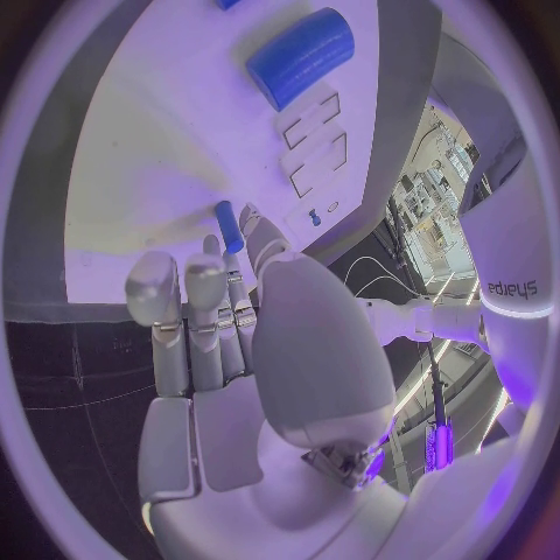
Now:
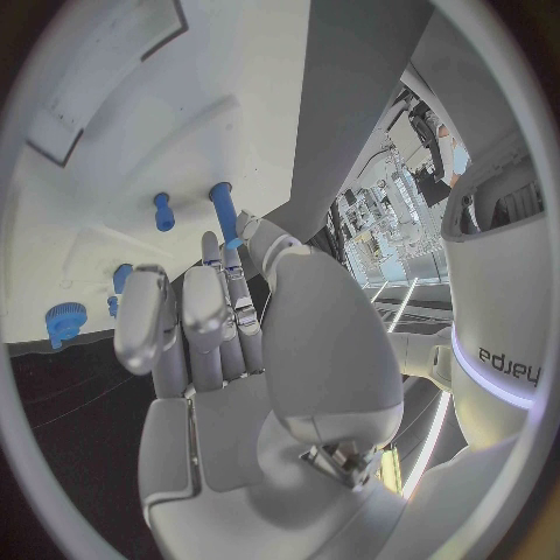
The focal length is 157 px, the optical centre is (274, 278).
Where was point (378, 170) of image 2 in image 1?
[431, 151]
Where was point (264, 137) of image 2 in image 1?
[352, 178]
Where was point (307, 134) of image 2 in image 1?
[371, 169]
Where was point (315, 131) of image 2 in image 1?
[375, 166]
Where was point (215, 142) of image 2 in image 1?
[335, 186]
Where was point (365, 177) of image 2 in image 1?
[419, 160]
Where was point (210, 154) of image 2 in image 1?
[332, 191]
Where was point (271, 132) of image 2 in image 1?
[355, 175]
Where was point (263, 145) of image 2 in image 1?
[351, 182]
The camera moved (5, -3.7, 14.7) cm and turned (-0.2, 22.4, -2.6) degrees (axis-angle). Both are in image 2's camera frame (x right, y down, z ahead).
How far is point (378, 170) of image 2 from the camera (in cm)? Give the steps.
Same point in image 1: (431, 151)
Lens distortion: too large to triangulate
Depth by eye ≈ 224.3 cm
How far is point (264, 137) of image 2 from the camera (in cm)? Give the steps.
Same point in image 1: (352, 178)
Lens distortion: too large to triangulate
Depth by eye ≈ 11.0 cm
